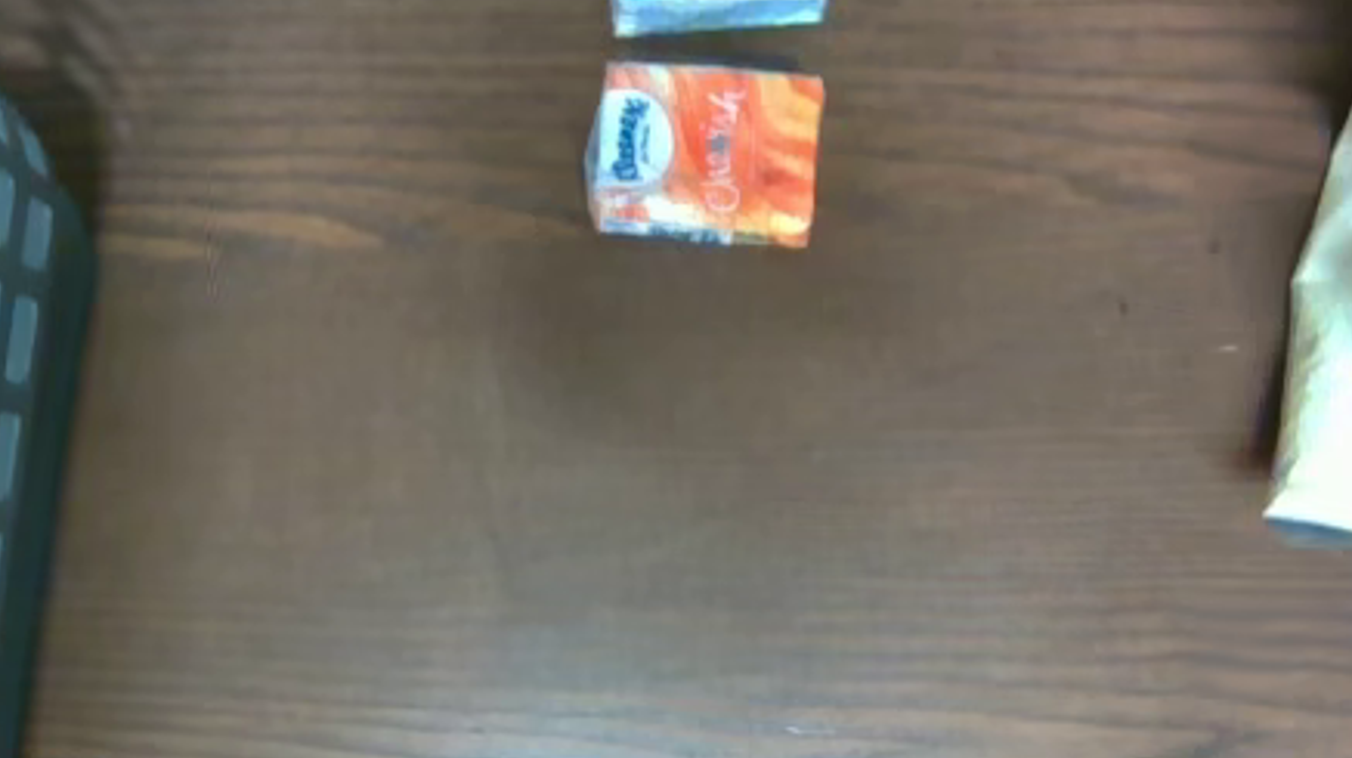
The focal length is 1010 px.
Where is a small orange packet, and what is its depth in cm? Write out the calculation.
Location: (706, 128)
Endpoints: (590, 146), (815, 162)
Span in the image = sqrt((815 - 590)^2 + (162 - 146)^2) = 226 px
Actual span: about 7.3 cm
Distance = focal length * actual span / span in the image = 1010 * 7.3 / 226 = 32.6 cm
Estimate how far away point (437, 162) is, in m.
0.360
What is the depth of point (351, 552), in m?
0.345
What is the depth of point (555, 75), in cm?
36.1
